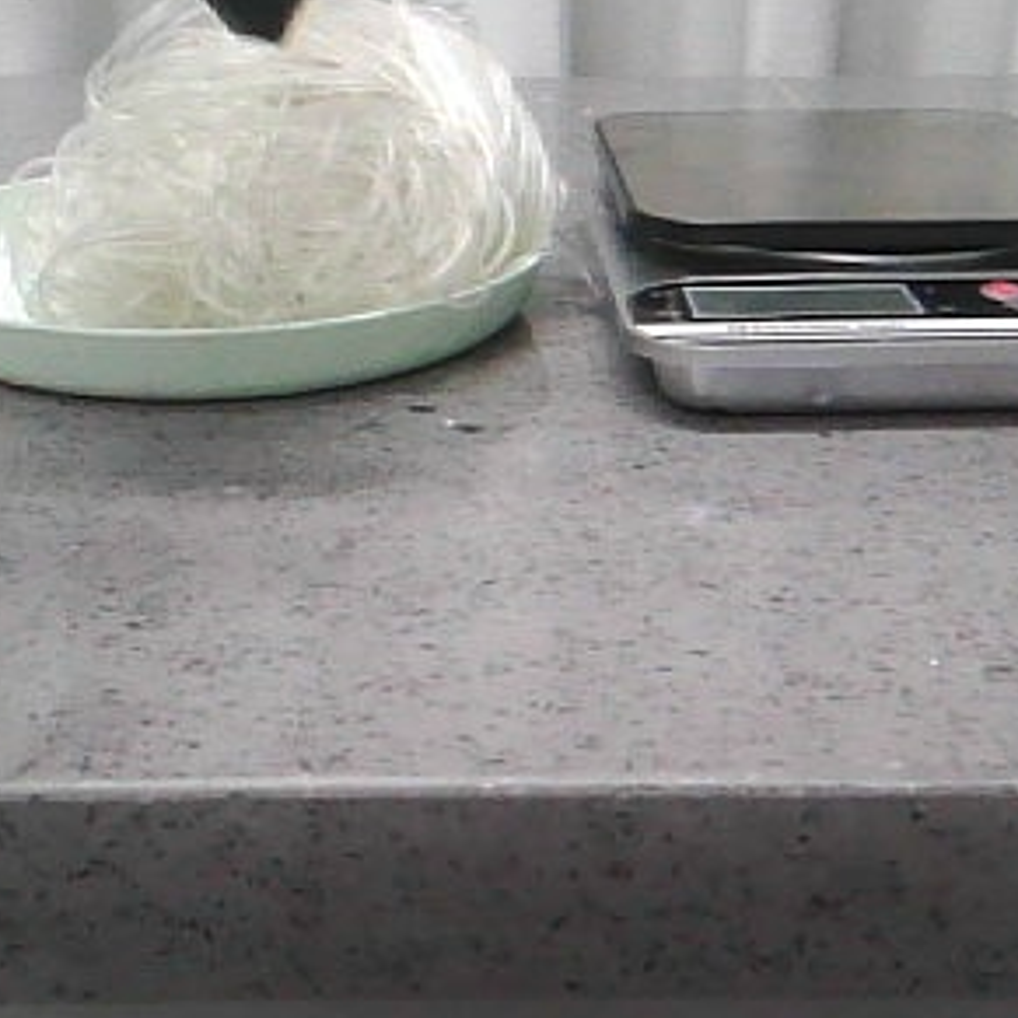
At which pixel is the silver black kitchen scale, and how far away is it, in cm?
(883, 260), 43.2 cm
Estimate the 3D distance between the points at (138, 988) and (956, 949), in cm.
12.9
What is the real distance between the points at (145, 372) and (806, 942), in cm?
20.7
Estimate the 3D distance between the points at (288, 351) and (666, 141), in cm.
57.4
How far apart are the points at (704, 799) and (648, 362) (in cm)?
15.3
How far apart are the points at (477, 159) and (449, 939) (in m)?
0.239
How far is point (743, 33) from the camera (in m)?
0.854
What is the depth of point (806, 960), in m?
0.271
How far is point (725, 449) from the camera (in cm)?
39.3
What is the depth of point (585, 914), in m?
0.268
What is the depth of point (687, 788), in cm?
26.0
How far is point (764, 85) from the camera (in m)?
0.847
